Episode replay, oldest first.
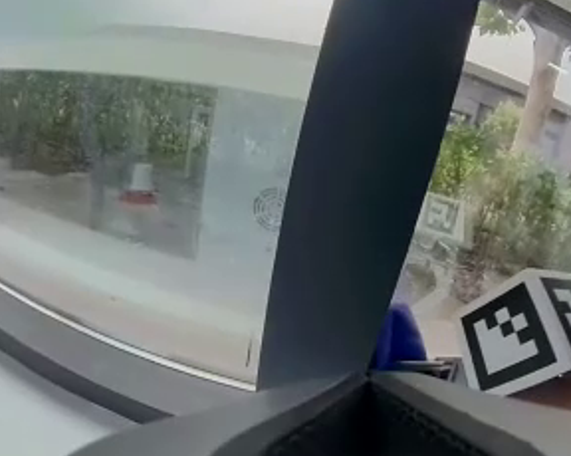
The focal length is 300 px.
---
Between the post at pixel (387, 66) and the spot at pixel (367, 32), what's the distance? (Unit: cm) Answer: about 2.2 centimeters
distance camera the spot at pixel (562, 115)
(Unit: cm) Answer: about 25.4 centimeters
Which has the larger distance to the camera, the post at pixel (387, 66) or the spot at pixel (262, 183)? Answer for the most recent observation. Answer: the spot at pixel (262, 183)
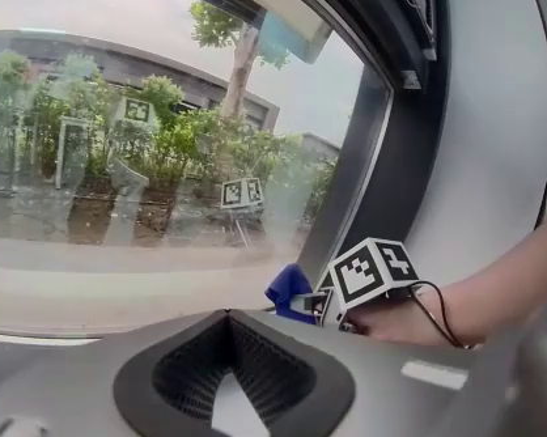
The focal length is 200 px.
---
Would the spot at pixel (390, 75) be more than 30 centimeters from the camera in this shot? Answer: yes
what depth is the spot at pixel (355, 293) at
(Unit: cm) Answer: about 21.6 centimeters
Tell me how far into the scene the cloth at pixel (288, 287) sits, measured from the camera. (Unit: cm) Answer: about 33.8 centimeters
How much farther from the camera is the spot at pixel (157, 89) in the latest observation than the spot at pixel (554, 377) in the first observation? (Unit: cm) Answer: 9.7 centimeters
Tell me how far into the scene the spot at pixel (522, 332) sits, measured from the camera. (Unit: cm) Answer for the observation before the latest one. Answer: about 12.9 centimeters
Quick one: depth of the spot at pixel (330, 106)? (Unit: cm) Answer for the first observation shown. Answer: about 15.3 centimeters
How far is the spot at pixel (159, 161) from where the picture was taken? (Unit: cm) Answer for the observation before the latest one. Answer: about 35.8 centimeters
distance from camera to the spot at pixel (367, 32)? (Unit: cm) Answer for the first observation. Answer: about 13.9 centimeters
